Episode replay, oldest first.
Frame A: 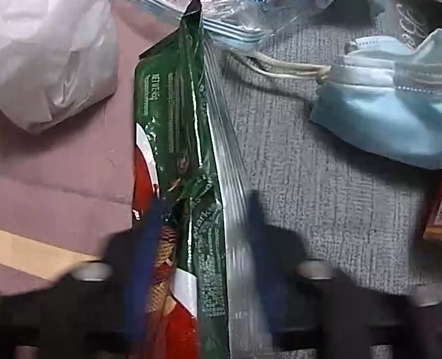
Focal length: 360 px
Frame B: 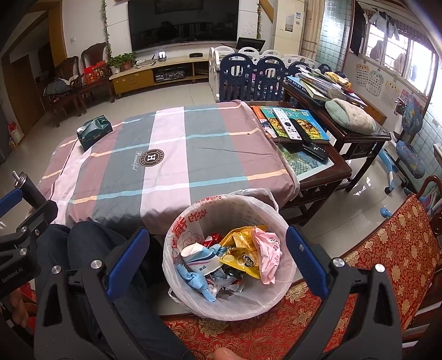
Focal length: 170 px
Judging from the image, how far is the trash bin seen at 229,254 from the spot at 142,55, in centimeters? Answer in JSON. {"result_cm": 289.9}
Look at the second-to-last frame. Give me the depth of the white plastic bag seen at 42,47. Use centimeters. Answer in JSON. {"result_cm": 11.4}
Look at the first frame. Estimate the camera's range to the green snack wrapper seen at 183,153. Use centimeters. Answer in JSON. {"result_cm": 12.6}
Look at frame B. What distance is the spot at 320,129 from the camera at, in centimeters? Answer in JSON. {"result_cm": 60.4}
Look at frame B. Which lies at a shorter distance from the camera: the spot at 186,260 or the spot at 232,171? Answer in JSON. {"result": "spot at 186,260"}
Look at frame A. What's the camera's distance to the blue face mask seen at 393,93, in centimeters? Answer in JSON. {"result_cm": 13.6}
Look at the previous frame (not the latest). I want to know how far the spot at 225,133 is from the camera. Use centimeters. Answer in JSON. {"result_cm": 15.6}
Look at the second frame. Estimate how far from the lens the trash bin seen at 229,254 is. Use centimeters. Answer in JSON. {"result_cm": 36.8}
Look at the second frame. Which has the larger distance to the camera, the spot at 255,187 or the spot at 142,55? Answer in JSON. {"result": "spot at 142,55"}
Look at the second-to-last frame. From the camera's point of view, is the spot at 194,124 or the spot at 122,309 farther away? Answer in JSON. {"result": "spot at 194,124"}
